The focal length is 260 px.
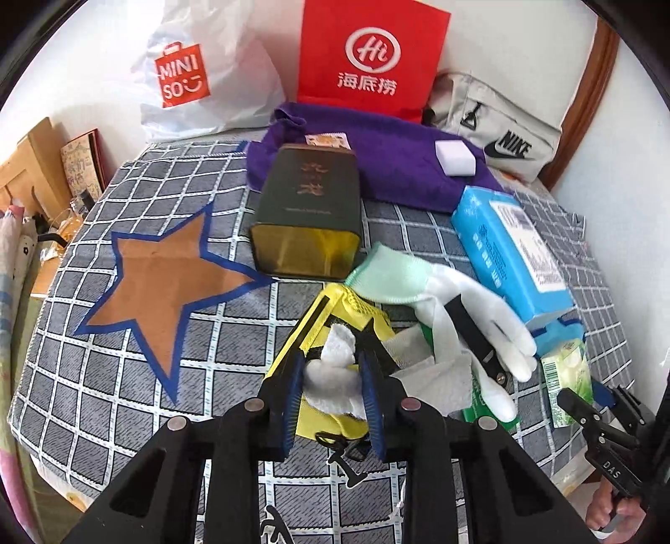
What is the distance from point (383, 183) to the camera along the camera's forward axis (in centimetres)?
25.7

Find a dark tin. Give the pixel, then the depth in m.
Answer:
(310,218), 0.167 m

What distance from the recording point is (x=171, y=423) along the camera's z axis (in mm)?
62

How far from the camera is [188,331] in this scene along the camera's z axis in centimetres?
17.5

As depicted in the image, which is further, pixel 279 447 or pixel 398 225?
pixel 398 225

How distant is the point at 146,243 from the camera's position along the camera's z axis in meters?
0.21

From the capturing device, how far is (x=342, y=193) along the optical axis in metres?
0.18

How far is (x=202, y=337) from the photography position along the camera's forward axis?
0.17 m

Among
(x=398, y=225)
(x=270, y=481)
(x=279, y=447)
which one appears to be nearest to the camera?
(x=279, y=447)

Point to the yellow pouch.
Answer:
(335, 318)

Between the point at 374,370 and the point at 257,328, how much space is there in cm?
11.5

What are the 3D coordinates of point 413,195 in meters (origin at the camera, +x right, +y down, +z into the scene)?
(0.093, -0.107, 0.266)

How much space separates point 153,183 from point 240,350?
0.869 ft

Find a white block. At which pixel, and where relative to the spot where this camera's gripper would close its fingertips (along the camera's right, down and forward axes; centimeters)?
(457,159), offset (18.5, -22.7, 17.9)

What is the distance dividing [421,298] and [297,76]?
429 mm

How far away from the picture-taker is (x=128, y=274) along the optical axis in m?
0.19

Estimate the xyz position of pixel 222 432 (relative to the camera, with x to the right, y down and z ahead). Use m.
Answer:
(-0.031, 0.041, 0.062)

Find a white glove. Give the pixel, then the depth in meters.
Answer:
(473, 310), 0.198 meters

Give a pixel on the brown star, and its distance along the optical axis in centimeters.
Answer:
[168, 280], 19.4 centimeters

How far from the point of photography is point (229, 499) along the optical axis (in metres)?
0.04

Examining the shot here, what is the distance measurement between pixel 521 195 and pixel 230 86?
53.0 cm

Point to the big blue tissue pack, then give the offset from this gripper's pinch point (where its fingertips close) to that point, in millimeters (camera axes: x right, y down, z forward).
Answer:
(511,247), offset (168, -75, 64)

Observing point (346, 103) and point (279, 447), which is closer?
point (279, 447)
